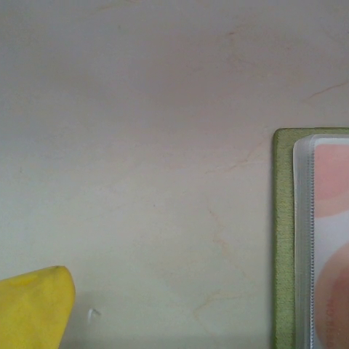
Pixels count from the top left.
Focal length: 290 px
Input: Check whether the end effector's approach axis comes within 2 inches of the card holder at [282, 240].
[1] No
[2] Yes
Output: 2
Input: Distance of the card holder at [282, 240] from the lens?
[1] 8 inches
[2] 4 inches
Output: 2
